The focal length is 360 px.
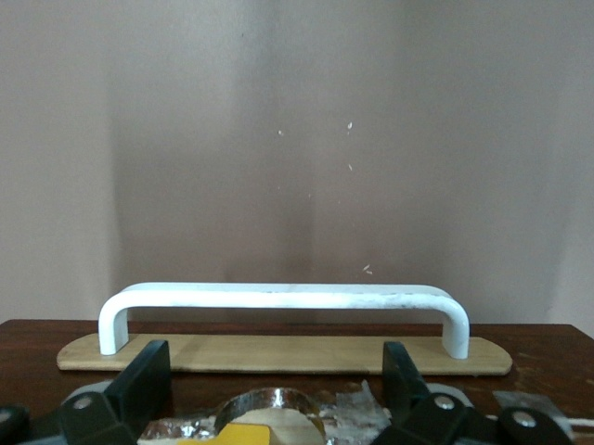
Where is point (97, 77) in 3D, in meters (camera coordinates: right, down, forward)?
(-0.158, -0.116, 0.278)

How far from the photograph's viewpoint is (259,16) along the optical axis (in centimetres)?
26.5

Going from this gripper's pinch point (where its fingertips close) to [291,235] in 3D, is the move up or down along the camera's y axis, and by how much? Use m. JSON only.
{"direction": "up", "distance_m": 0.054}

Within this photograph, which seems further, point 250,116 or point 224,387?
point 250,116

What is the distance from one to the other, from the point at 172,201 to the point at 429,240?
0.724 ft

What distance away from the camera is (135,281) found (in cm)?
32.2

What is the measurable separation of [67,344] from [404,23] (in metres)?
0.31

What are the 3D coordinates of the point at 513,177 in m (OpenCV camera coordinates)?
(0.175, -0.040, 0.292)

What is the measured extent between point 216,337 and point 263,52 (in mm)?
208

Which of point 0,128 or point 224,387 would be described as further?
point 0,128

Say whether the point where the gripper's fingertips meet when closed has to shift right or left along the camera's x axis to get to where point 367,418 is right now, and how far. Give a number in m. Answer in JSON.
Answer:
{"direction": "right", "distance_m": 0.037}

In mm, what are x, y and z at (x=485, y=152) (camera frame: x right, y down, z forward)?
(149, -60, 287)

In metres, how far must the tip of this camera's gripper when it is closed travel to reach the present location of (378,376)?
0.05

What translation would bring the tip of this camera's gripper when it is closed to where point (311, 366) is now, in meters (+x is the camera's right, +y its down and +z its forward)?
(0.016, 0.006, 0.011)

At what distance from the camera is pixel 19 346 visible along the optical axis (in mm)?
207

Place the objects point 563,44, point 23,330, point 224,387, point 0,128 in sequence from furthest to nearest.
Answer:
point 0,128
point 563,44
point 23,330
point 224,387

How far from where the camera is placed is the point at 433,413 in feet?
0.33

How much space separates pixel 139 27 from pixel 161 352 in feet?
0.81

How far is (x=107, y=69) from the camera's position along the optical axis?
0.28 m

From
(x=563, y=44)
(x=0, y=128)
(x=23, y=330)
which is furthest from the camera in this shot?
(x=0, y=128)

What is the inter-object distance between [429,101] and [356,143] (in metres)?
0.06

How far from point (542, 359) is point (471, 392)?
0.06m

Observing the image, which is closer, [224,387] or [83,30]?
[224,387]

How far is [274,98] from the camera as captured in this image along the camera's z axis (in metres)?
0.28

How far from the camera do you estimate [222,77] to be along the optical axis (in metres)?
0.28

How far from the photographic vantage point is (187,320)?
32.6 cm

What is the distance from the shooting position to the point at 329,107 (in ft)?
0.92
